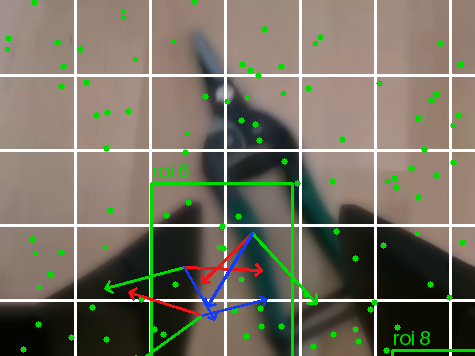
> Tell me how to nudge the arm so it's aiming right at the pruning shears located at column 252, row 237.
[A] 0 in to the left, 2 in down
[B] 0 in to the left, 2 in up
A
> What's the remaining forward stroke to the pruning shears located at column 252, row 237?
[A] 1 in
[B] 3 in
B
